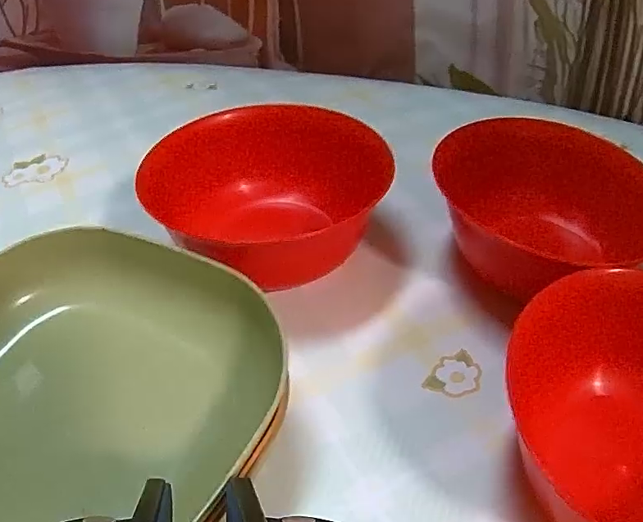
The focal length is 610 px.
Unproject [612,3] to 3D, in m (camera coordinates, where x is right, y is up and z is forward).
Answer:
(0.248, 0.217, 0.437)

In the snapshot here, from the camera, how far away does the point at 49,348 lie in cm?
21.2

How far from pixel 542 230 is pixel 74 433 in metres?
0.249

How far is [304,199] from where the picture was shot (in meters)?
0.329

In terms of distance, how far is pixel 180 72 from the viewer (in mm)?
503

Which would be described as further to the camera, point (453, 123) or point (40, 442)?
point (453, 123)

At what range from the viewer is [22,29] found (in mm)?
630

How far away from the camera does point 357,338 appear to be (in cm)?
26.6

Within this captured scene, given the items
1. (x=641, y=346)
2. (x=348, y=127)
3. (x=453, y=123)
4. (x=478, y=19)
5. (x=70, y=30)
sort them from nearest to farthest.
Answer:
(x=641, y=346)
(x=348, y=127)
(x=453, y=123)
(x=478, y=19)
(x=70, y=30)

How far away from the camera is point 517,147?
31.1cm

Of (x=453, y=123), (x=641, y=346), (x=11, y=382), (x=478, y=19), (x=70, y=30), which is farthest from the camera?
(x=70, y=30)

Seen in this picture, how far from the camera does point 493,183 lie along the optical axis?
0.315 metres

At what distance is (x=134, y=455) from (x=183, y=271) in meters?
0.071

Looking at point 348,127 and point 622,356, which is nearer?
point 622,356

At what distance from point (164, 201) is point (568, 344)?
19.2 centimetres

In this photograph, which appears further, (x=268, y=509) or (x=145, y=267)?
(x=145, y=267)

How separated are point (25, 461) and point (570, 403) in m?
0.204

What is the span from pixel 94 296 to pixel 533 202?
0.747 feet

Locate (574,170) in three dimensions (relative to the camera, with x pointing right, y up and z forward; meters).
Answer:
(0.135, 0.050, 0.305)

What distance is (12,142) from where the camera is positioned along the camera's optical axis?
42.5 cm

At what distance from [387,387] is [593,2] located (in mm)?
390

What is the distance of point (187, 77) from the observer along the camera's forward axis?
1.607 feet

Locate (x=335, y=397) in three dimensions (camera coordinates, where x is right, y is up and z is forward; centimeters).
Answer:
(0.6, -5.4, 24.3)
